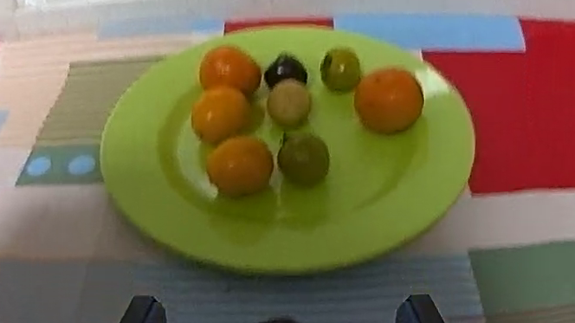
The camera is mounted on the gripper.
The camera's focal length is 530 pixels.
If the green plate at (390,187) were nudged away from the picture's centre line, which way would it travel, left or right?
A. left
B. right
B

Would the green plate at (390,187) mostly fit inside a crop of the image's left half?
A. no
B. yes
A

